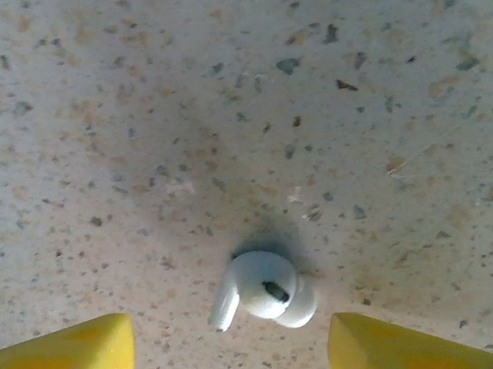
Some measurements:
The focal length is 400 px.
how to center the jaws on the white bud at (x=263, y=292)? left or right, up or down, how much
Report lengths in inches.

Right: 0.3 in, up: 0.2 in

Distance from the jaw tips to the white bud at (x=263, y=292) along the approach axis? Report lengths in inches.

0.3 in

